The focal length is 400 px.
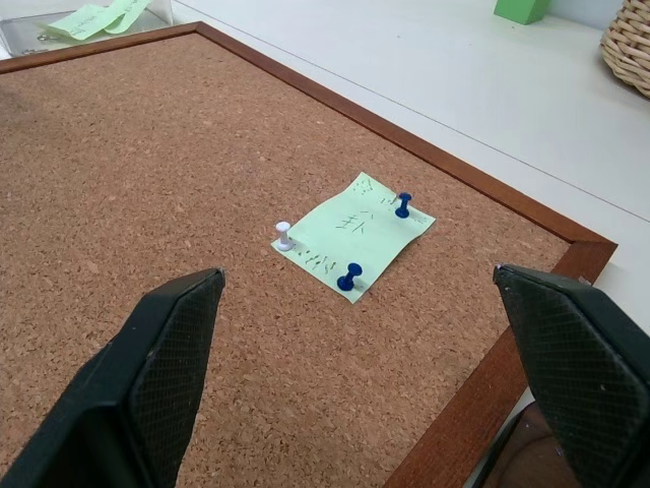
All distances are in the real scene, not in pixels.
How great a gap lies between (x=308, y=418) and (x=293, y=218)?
0.101 m

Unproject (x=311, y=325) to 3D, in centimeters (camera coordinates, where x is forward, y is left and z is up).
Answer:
(16.3, 0.4, -3.3)

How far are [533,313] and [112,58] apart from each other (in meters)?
0.354

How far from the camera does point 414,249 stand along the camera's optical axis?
0.199 m

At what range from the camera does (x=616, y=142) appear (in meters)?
0.296

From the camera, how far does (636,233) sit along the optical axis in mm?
229

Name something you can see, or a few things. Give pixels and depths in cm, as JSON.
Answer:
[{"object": "white pin", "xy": [284, 235], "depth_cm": 18.8}, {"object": "green note", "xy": [356, 233], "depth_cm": 20.0}]

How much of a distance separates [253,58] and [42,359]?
10.99 inches

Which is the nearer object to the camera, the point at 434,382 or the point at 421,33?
the point at 434,382

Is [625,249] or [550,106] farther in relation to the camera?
[550,106]

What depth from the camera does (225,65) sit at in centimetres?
32.5

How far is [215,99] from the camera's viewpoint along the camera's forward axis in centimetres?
28.4

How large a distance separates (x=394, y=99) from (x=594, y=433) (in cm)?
29.2

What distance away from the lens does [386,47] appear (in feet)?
1.301

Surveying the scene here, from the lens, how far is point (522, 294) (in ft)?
0.296

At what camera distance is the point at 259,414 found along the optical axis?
137 mm

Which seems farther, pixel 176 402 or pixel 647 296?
pixel 647 296

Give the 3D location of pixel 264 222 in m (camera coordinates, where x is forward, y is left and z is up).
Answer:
(0.202, 0.028, 0.011)
